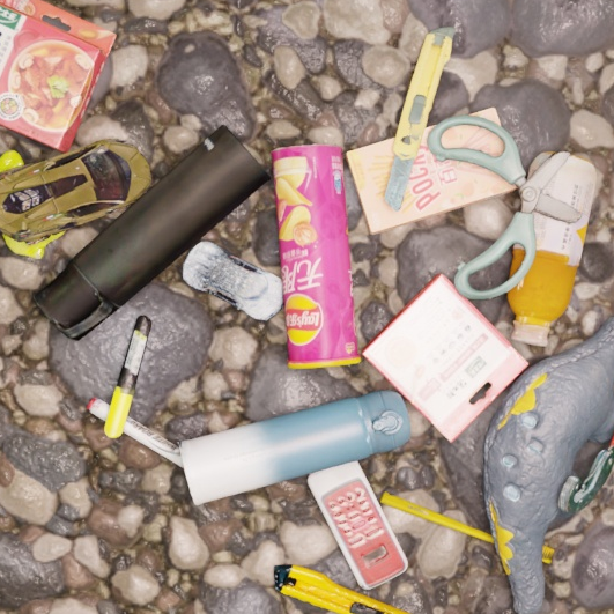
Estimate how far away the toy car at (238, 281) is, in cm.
104.0
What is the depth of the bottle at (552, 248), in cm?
105.7
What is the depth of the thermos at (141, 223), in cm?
100.3
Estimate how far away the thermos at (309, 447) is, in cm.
103.0
